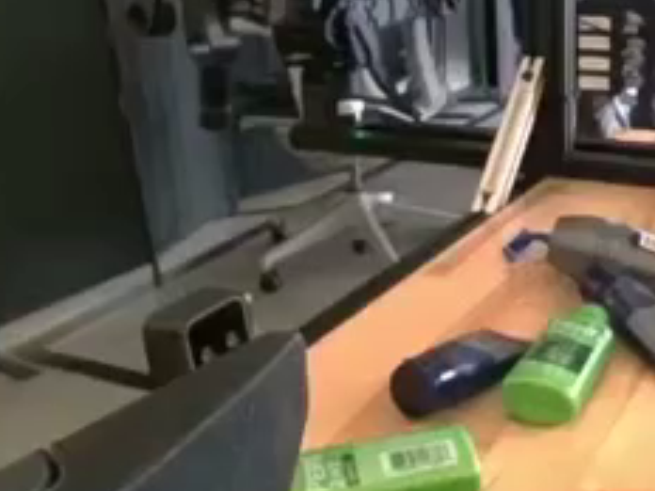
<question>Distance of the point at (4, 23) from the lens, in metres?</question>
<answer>About 2.57 metres.</answer>
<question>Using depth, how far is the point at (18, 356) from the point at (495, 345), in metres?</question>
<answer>About 2.29 metres.</answer>
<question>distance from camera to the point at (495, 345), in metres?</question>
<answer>About 0.49 metres.</answer>
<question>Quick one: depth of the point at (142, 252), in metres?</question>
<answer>About 3.08 metres.</answer>
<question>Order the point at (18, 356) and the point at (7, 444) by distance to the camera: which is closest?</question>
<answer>The point at (7, 444).</answer>
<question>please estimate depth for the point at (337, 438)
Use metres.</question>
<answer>About 0.45 metres.</answer>
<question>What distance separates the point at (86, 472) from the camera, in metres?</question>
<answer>About 0.08 metres.</answer>
